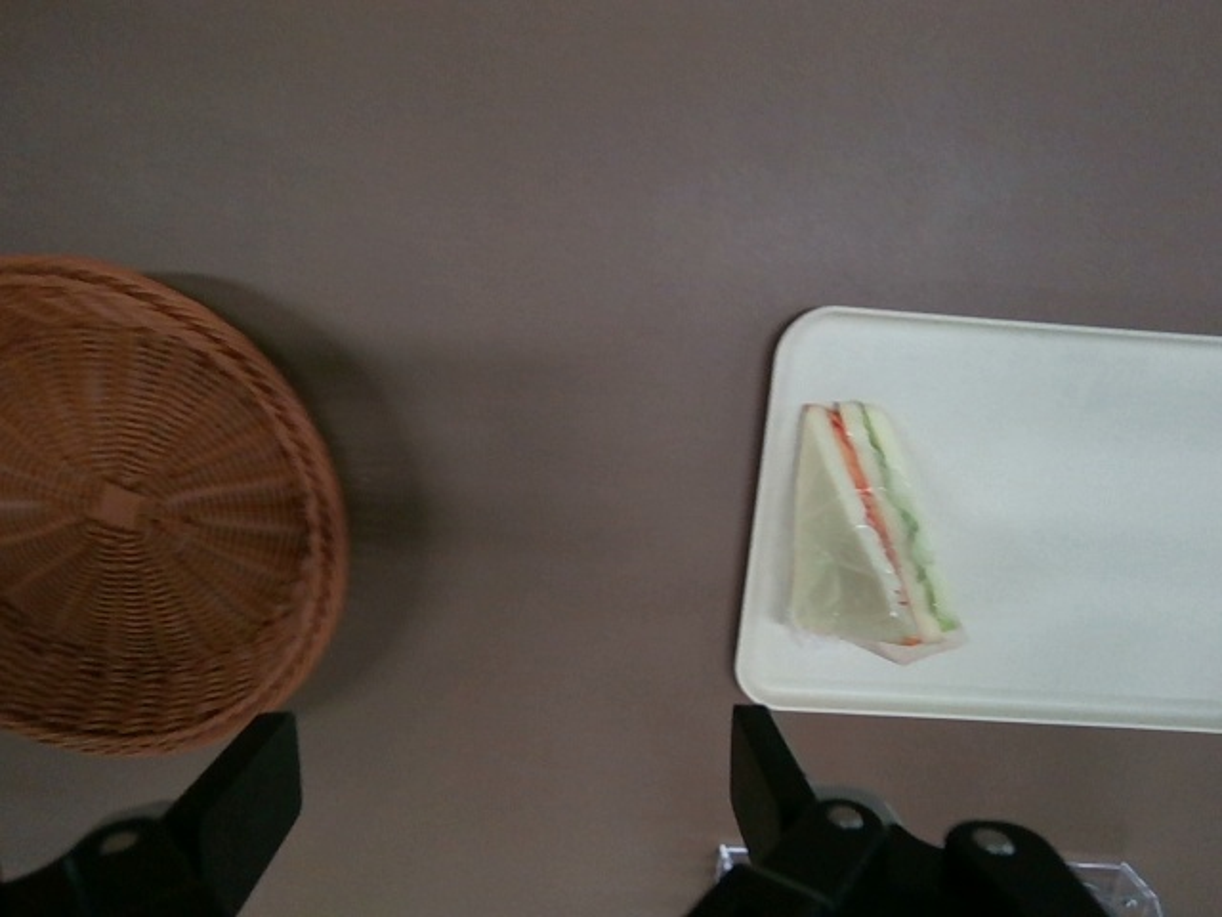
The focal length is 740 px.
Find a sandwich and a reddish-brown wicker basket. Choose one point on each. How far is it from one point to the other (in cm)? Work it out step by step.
Sandwich: at (869, 526), depth ≈ 42.8 cm
Reddish-brown wicker basket: at (134, 516), depth ≈ 44.7 cm
Difference across the image ≈ 43.9 cm
Depth difference = 44.7 - 42.8 = 1.9 cm
Straight-line distance = √(difference across the image² + depth difference²) = √(43.9² + 1.9²) = 43.9 cm
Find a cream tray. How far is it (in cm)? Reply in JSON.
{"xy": [1089, 497], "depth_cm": 46.8}
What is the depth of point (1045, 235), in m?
0.429
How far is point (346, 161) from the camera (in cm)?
41.4
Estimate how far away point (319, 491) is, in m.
0.406
